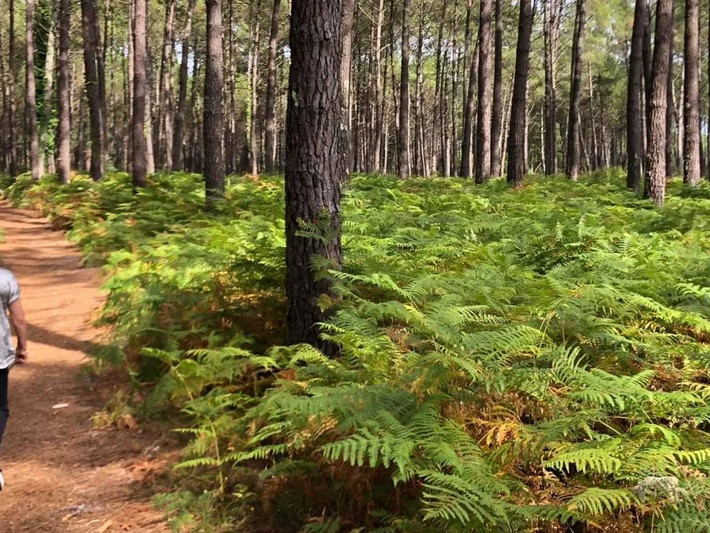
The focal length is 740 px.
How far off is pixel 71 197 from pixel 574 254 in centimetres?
1514

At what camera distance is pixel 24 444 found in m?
5.73

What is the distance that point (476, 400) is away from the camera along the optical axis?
345 cm

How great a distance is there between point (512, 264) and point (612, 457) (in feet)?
10.5

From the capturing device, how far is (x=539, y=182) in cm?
1762

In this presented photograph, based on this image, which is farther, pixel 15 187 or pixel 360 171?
pixel 360 171

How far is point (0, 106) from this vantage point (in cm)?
5332

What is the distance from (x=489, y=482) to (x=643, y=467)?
556 millimetres

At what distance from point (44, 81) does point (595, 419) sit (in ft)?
110

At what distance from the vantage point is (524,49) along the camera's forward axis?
15.8 metres

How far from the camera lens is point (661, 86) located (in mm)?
12026

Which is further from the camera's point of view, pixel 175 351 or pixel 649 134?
pixel 649 134

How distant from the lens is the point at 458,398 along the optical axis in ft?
11.2

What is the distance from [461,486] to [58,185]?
20.7m

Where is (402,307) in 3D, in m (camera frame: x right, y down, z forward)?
(0.26, 0.22, 4.04)

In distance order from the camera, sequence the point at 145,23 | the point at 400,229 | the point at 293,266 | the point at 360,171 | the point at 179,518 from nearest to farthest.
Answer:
the point at 179,518
the point at 293,266
the point at 400,229
the point at 145,23
the point at 360,171

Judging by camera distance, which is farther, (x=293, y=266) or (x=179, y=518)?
(x=293, y=266)

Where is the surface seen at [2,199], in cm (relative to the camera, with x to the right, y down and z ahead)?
(-1106, -212, 2352)

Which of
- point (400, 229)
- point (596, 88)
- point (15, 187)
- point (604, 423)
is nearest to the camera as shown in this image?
point (604, 423)

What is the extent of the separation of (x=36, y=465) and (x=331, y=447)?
3460 millimetres

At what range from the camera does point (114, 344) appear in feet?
22.9

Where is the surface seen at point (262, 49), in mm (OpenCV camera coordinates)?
(-5427, -12837, 43677)

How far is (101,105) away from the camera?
68.0 feet
